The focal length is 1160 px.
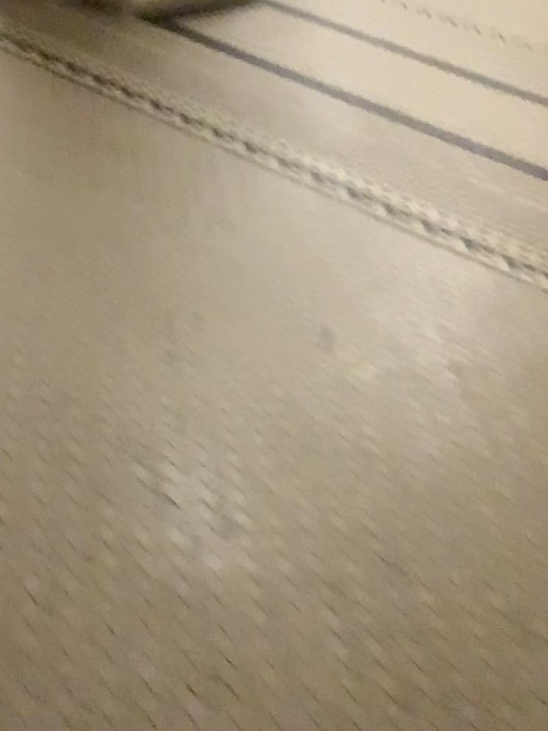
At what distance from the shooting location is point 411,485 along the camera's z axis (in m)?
2.07

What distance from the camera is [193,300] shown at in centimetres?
250

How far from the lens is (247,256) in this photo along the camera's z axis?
2723 mm

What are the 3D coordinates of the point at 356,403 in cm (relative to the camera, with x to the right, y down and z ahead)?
(16, 7, 227)

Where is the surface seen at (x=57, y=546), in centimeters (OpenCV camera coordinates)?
(-33, 27, 177)

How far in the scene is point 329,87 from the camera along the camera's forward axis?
4.05 m

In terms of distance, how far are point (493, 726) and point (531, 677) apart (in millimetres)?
127

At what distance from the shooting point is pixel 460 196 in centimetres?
334

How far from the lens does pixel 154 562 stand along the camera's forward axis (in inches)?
70.1

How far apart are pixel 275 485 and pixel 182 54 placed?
251 centimetres

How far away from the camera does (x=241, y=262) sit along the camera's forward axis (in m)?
2.69

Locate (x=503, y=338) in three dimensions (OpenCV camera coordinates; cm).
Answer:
(52, -6, 262)

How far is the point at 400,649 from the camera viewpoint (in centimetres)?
172

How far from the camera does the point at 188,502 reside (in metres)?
1.91
